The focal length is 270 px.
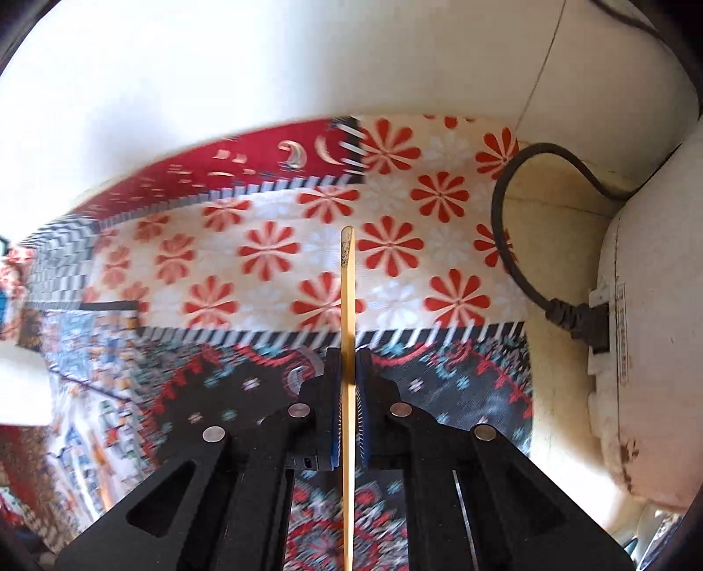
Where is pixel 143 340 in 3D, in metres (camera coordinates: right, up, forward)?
(-0.160, -0.040, 0.171)

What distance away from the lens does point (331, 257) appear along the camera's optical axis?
0.181 meters

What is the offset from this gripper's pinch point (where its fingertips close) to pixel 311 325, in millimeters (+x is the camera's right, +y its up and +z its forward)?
(-21, 15, 38)

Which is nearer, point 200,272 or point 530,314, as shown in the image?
point 530,314

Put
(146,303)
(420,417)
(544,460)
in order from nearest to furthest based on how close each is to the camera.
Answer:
1. (420,417)
2. (544,460)
3. (146,303)

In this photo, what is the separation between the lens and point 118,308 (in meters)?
0.182

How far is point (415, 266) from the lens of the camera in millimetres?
176

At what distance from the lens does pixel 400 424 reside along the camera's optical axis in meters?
0.071

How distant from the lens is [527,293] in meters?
0.160

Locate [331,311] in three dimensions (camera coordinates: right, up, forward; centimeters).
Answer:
(-0.7, -1.3, 16.9)

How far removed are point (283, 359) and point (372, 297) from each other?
0.068 m

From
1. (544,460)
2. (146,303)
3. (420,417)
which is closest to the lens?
(420,417)

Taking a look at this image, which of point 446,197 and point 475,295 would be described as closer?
point 475,295

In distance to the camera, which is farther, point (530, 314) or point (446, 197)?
point (446, 197)

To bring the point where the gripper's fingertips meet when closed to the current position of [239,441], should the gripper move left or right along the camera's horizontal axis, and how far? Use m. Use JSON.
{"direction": "left", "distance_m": 0.032}

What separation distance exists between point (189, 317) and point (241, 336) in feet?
0.155

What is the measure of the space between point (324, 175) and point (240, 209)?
2.83 inches

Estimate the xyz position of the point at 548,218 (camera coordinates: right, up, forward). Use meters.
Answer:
(0.181, 0.064, 0.184)

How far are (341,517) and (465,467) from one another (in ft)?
0.393

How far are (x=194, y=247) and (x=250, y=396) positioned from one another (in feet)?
0.407

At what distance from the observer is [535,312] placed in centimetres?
15.8

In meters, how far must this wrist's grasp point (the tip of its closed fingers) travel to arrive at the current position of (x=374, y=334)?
0.040

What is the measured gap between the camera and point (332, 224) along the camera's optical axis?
0.190 meters

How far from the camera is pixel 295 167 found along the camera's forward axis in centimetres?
19.8

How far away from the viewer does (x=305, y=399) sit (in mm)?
88

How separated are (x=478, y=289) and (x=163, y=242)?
9.99 inches

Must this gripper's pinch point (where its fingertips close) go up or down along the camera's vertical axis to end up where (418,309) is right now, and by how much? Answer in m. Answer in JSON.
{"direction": "up", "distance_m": 0.024}
